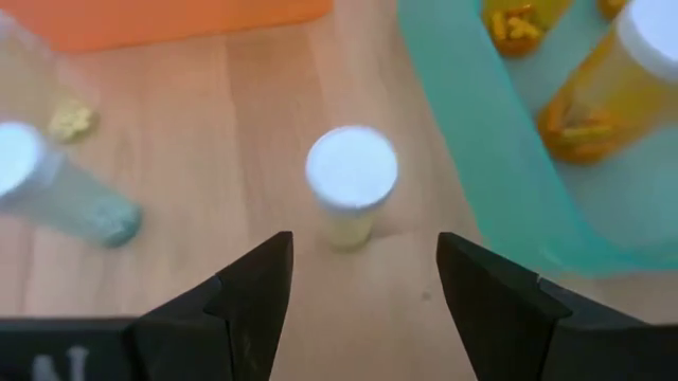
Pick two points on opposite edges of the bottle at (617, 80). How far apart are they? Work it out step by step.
True size ≈ 3.8 cm
Opposite edges: (588, 57), (667, 121)
Apparent size = sqrt((667 - 588)^2 + (121 - 57)^2) = 102 px
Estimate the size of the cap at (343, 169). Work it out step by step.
True size ≈ 2.6 cm
Opposite edges: (306, 169), (397, 169)
Apparent size = 397 - 306 = 91 px
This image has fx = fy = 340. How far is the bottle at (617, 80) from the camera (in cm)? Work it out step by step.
Distance from the camera = focal length * true size / apparent size = 340 * 3.8 / 102 = 12.7 cm
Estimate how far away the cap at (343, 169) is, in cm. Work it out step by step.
Distance from the camera = focal length * true size / apparent size = 340 * 2.6 / 91 = 9.7 cm
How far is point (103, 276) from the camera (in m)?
0.146
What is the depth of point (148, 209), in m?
0.158
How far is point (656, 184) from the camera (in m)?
0.164
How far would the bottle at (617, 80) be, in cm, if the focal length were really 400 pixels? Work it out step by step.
Distance from the camera = focal length * true size / apparent size = 400 * 3.8 / 102 = 14.9 cm
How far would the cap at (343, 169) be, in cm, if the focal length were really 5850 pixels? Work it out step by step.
Distance from the camera = focal length * true size / apparent size = 5850 * 2.6 / 91 = 167.1 cm
